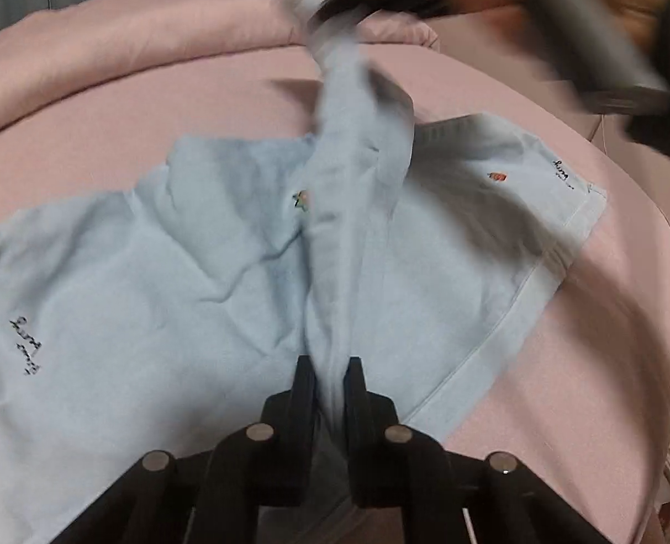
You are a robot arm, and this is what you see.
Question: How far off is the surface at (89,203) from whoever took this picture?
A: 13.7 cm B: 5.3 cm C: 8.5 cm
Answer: A: 13.7 cm

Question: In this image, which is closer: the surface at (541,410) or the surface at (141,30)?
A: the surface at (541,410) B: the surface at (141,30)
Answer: A: the surface at (541,410)

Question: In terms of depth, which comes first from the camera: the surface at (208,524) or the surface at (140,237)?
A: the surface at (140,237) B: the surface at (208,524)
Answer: B: the surface at (208,524)

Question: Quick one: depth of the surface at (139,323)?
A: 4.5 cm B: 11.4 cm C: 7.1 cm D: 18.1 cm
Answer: B: 11.4 cm

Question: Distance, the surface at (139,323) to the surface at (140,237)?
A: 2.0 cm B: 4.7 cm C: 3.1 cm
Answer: B: 4.7 cm

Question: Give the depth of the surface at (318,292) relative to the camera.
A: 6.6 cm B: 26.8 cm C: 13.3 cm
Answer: C: 13.3 cm

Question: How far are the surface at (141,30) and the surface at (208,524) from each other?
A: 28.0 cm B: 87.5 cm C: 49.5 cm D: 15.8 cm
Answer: C: 49.5 cm

